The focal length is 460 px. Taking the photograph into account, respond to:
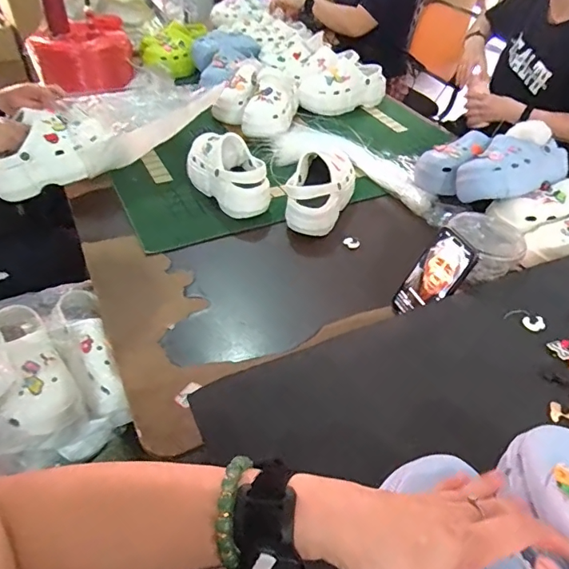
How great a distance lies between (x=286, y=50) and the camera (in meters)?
1.42

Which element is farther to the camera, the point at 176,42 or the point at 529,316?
the point at 176,42

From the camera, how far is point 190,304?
2.448 ft

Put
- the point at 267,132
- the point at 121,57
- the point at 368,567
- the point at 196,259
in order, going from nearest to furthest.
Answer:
the point at 368,567
the point at 196,259
the point at 267,132
the point at 121,57

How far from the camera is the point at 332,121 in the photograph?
1.20 metres

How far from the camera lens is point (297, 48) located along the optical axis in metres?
1.43

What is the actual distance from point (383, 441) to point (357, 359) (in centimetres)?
9.7

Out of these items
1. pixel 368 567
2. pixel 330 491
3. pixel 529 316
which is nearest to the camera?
pixel 368 567

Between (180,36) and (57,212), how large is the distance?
0.84 metres

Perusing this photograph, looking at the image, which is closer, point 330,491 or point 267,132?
point 330,491

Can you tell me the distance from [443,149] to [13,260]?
3.179 ft

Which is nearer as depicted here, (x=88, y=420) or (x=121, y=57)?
(x=88, y=420)

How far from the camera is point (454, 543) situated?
0.27m

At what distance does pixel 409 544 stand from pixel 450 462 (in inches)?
5.16

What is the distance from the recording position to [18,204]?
90.7 centimetres

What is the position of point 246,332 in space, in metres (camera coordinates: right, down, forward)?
(-0.058, 0.074, 0.713)

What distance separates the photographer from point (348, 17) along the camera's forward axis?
165.7 centimetres

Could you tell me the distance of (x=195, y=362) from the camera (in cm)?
66.1

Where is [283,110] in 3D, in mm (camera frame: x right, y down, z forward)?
(-3, -433, 1157)

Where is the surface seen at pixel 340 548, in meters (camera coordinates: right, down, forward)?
(0.032, 0.148, 0.260)

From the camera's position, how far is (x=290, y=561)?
0.27 meters

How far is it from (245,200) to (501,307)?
1.644 ft

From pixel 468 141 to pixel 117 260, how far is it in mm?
751
